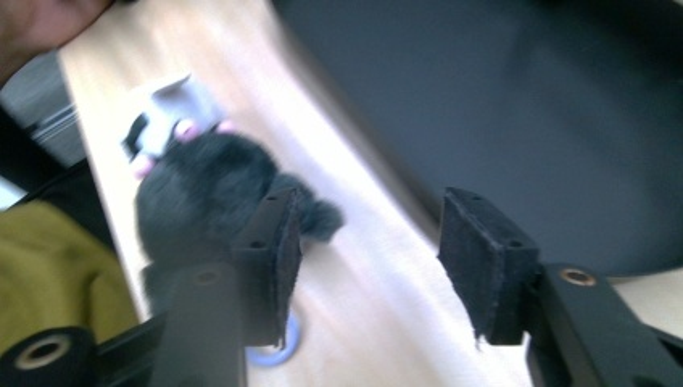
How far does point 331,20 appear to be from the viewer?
0.238 m

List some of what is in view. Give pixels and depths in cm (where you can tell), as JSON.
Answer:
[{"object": "black matte tray", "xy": [517, 105], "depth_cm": 18.8}, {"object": "pale blue ring", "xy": [285, 349]}, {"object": "blurred black furry toy", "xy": [203, 200], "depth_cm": 14.3}, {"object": "light wooden table", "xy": [366, 274], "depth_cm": 16.7}]

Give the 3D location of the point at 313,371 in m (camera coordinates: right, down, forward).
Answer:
(-0.012, 0.079, 0.154)

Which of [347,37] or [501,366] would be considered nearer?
[501,366]

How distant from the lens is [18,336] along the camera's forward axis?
0.732ft

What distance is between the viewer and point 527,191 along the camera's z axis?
169 mm

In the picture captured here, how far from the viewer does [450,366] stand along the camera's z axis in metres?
0.146

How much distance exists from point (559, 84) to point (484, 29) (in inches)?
2.22

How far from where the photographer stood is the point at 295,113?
8.33 inches

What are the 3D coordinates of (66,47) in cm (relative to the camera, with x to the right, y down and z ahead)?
(-21.6, -11.4, 27.3)

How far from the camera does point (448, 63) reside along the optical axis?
206 mm

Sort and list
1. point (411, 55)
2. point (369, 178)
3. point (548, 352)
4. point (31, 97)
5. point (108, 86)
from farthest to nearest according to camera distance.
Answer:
point (31, 97)
point (108, 86)
point (411, 55)
point (369, 178)
point (548, 352)

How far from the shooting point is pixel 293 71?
226 millimetres

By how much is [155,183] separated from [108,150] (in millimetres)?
108

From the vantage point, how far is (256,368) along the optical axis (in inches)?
6.23

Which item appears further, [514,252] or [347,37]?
[347,37]

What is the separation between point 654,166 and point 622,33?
0.264 feet

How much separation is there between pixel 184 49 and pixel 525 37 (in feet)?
0.744
